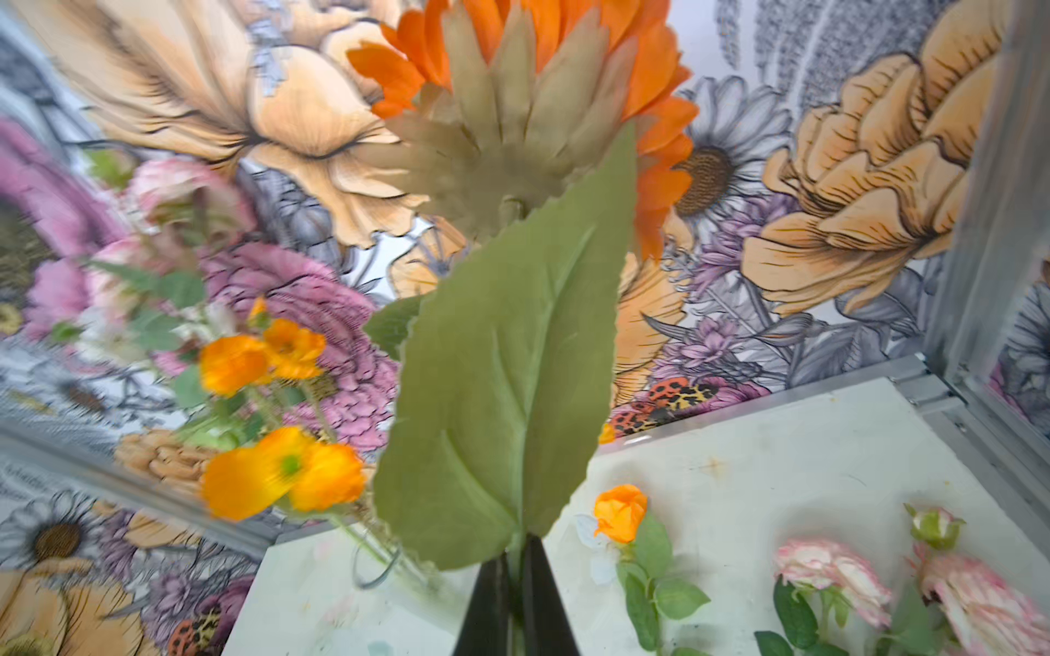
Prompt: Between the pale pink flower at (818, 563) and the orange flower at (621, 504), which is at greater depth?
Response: the orange flower

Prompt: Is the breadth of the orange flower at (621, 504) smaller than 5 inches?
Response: yep

